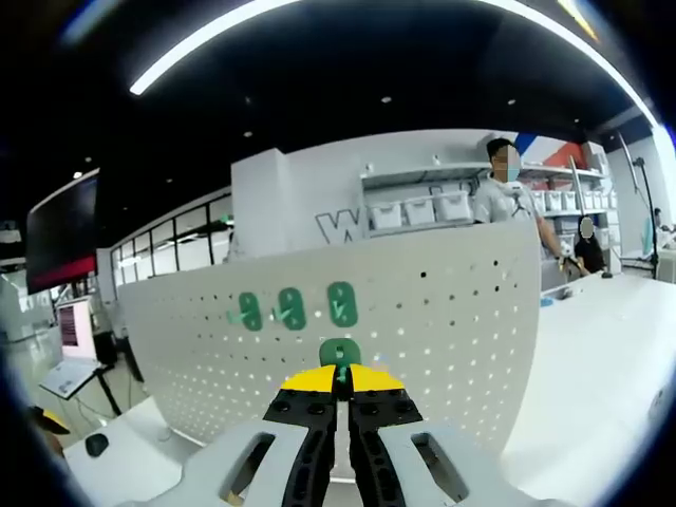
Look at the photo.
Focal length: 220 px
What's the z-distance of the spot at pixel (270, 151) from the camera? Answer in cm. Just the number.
258.5
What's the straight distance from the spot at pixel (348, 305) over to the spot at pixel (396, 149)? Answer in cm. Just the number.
285.3
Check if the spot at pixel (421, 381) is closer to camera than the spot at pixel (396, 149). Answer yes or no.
Yes
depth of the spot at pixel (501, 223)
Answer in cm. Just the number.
18.2
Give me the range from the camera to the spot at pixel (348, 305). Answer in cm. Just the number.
21.0
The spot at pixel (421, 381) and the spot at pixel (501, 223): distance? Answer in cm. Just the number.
18.4
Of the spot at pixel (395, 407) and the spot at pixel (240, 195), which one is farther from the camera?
spot at pixel (240, 195)
